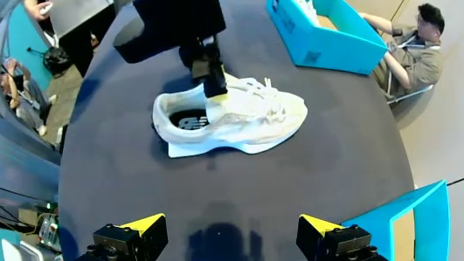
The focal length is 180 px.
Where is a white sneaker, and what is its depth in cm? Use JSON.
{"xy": [256, 117], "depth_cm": 28.3}
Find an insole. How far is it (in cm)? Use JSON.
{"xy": [191, 119], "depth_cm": 32.6}
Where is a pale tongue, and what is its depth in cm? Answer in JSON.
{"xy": [240, 102], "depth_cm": 28.5}
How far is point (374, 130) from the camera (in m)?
0.40
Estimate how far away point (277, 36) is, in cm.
49.4
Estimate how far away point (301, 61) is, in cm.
43.0
